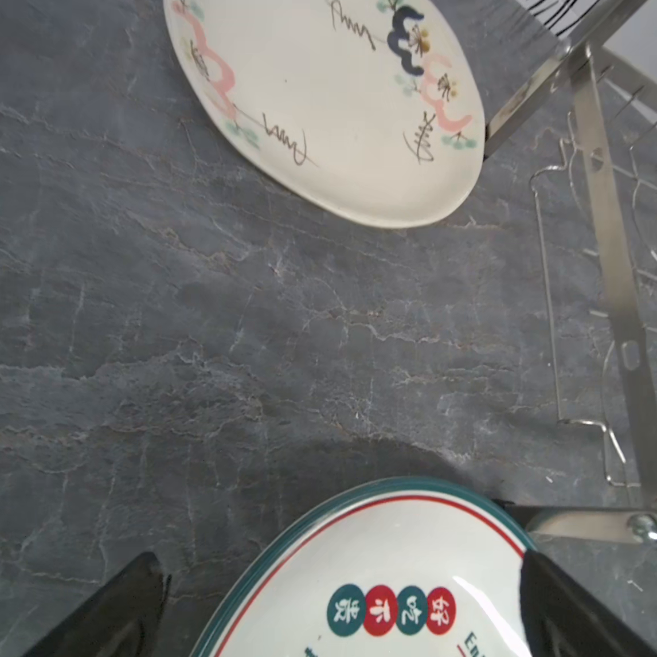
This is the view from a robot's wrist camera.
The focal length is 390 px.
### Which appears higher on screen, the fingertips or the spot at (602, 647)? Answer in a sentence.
In the camera image, the fingertips appear higher than the spot at (602, 647).

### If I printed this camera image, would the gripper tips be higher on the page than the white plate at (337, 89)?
No.

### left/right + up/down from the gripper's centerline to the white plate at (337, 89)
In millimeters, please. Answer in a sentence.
The alignment correction needed for the white plate at (337, 89) in the gripper's own frame is 0mm left and 114mm up.

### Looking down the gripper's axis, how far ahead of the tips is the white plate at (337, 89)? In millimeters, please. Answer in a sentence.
To be level with the white plate at (337, 89), the gripper must still advance 213mm.

